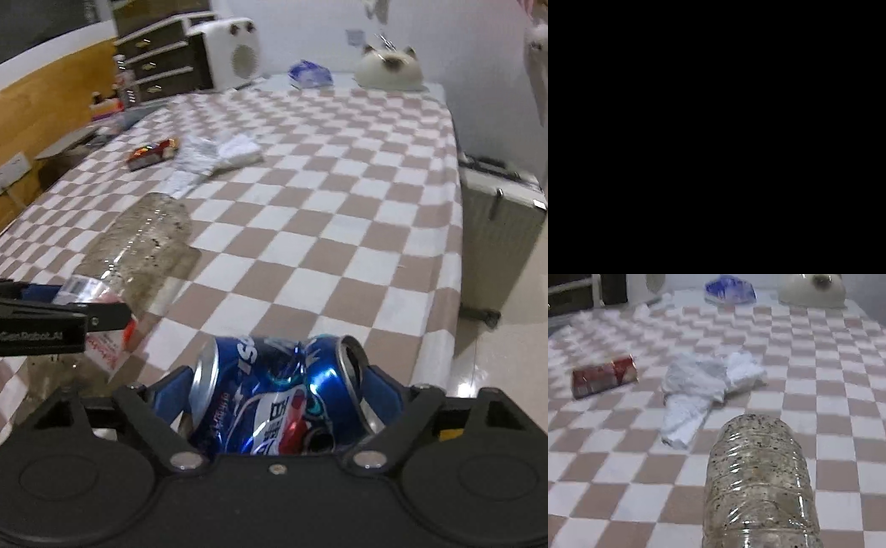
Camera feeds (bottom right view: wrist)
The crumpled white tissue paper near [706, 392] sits 35cm from the camera.
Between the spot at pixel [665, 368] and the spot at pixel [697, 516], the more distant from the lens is the spot at pixel [665, 368].
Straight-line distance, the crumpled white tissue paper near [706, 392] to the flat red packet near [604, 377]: 15cm.
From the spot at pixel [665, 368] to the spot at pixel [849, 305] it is 63cm.
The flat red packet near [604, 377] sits 41cm from the camera.
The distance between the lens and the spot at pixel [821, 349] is 51cm.
